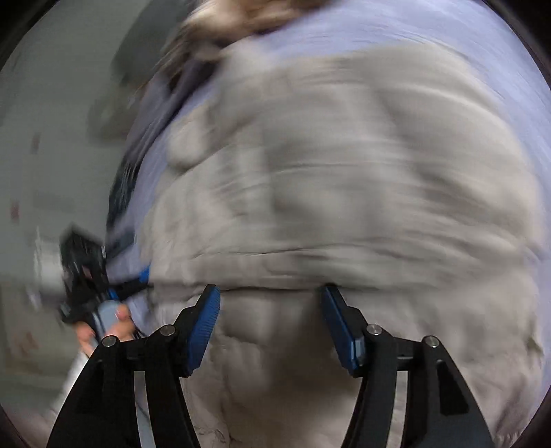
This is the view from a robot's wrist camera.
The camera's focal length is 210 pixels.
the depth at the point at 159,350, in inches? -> 2.4 in
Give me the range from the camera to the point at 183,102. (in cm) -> 44.0 cm
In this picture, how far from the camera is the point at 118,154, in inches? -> 58.1 in
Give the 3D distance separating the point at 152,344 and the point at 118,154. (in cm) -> 211.1 cm
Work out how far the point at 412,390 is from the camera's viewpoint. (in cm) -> 4.9 cm
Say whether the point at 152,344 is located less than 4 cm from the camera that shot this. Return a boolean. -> False
